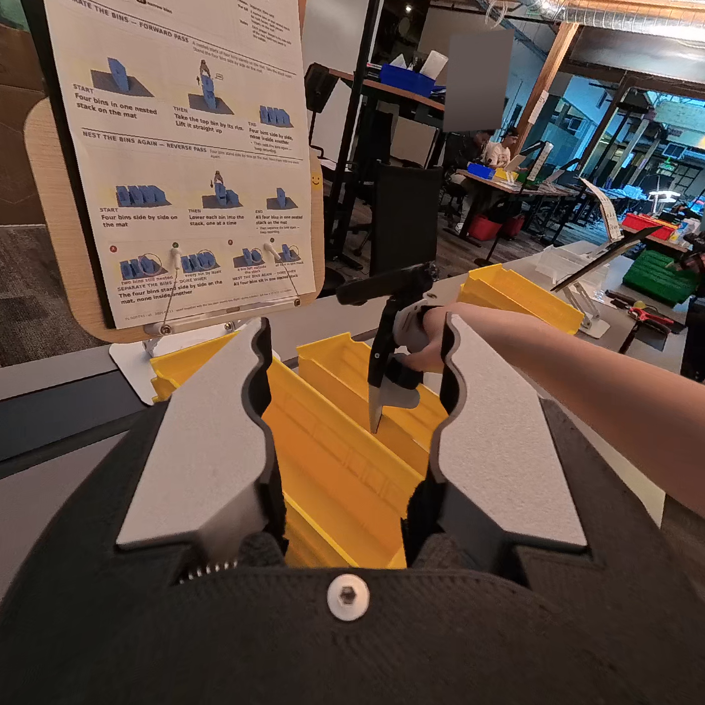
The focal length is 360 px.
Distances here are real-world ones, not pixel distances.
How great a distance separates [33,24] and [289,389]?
0.375 metres

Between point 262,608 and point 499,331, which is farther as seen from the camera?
point 499,331

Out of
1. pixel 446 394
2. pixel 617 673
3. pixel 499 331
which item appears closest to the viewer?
pixel 617 673

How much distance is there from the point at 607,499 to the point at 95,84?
46.9cm

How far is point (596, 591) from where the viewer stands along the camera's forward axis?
0.054m

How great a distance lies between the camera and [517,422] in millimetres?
83

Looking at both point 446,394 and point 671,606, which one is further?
point 446,394

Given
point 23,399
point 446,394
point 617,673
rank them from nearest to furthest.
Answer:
point 617,673, point 446,394, point 23,399

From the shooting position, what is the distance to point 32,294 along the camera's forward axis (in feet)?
5.580

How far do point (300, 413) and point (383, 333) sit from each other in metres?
0.127

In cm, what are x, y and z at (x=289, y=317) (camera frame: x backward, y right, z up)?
(-76.4, -13.3, 7.6)

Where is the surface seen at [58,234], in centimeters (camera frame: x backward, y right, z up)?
(-33.8, -27.4, 11.0)

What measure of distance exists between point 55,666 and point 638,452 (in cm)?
35.7

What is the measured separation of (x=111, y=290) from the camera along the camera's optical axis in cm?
37.5

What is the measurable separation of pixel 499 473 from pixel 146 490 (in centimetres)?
6.9

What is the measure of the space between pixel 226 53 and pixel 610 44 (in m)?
7.048

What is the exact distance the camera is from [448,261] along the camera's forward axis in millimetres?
3659

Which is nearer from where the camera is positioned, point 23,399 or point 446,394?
point 446,394

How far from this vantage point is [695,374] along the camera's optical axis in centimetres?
191.6

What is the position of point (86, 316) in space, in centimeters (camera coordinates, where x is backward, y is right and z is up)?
(-37.1, -27.1, 3.7)

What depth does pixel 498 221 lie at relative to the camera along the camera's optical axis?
15.926 feet

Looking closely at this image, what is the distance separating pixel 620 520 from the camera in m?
0.063

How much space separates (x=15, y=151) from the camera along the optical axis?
1953 millimetres
